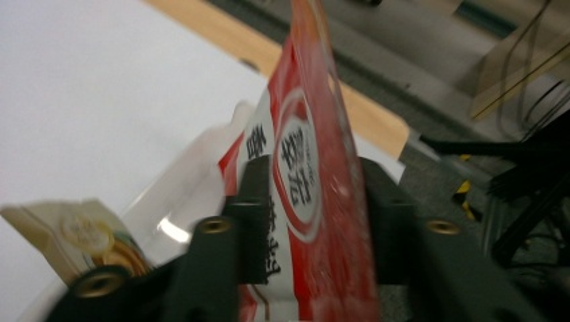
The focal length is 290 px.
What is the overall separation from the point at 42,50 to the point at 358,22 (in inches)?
59.21

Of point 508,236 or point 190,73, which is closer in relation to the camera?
point 190,73

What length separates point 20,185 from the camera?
265 mm

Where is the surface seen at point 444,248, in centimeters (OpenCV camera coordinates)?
(3.3, 1.8, 6.0)

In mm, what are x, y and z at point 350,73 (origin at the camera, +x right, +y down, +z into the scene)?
(302, -403, 1341)

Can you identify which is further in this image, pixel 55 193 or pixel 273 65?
pixel 273 65

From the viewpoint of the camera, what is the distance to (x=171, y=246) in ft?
0.872

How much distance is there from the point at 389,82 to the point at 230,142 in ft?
4.100

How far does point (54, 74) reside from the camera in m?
0.329

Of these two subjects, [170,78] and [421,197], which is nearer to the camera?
[170,78]

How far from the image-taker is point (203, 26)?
44.4 cm

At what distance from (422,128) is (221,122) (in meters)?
1.149

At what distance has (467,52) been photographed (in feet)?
5.267

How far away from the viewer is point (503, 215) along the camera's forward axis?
3.741 ft

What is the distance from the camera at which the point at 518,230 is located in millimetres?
963

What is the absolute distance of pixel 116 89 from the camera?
33.5 centimetres

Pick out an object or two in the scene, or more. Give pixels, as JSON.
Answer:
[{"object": "red packet", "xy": [303, 195]}]

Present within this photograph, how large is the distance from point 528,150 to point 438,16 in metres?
1.123
